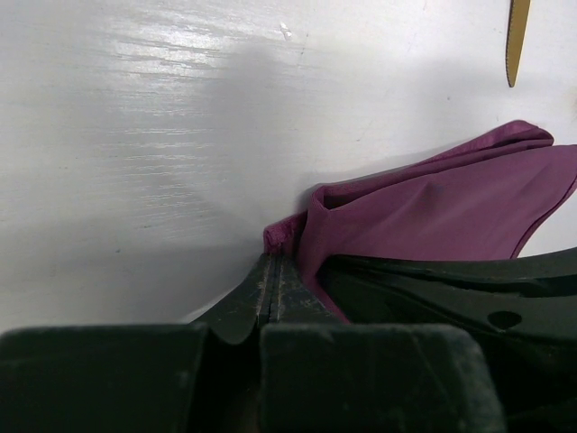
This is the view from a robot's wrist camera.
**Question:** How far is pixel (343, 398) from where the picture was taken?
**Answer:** 3 cm

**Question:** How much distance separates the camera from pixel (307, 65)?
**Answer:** 13 cm

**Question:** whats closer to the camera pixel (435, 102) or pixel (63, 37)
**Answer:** pixel (63, 37)

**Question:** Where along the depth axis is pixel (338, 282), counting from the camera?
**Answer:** 15 cm

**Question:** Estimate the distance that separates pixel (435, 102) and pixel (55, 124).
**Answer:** 17 cm

